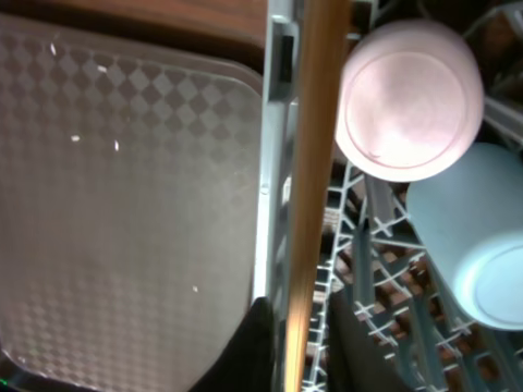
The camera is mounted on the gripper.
Query: Which way is the pink cup from the hand, and how far along each of the hand's axes?
Result: 4.0 centimetres right, then 5.3 centimetres up, then 6.2 centimetres forward
